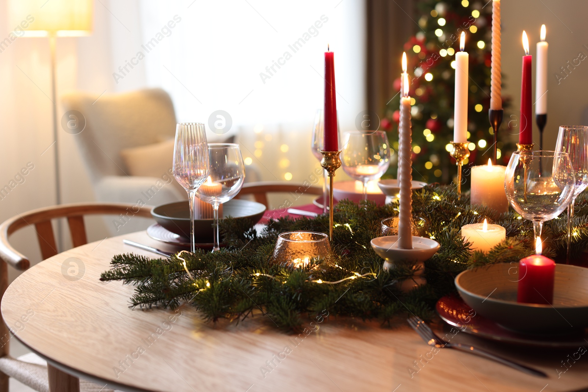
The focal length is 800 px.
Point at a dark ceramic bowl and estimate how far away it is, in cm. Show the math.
Location: (204, 227)
Edges: (157, 222), (264, 211)
Size in the image = sqrt((264 - 157)^2 + (222 - 211)^2) = 108 px
Physical size: about 19.8 cm
Distance = focal length * physical size / size in the image = 800 * 19.8 / 108 = 146.7 cm
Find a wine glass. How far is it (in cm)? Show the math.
Location: (190, 164)
Edges: (190, 123), (193, 252)
Size in the image = sqrt((193 - 190)^2 + (252 - 123)^2) = 129 px
Physical size: about 20.1 cm
Distance = focal length * physical size / size in the image = 800 * 20.1 / 129 = 124.7 cm
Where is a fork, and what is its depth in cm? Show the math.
Location: (466, 347)
Edges: (408, 323), (545, 377)
Size in the image = sqrt((545 - 408)^2 + (377 - 323)^2) = 147 px
Physical size: about 18.5 cm
Distance = focal length * physical size / size in the image = 800 * 18.5 / 147 = 100.7 cm
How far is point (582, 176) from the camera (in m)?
1.19
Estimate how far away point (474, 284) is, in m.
1.06
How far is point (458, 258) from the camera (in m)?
1.15
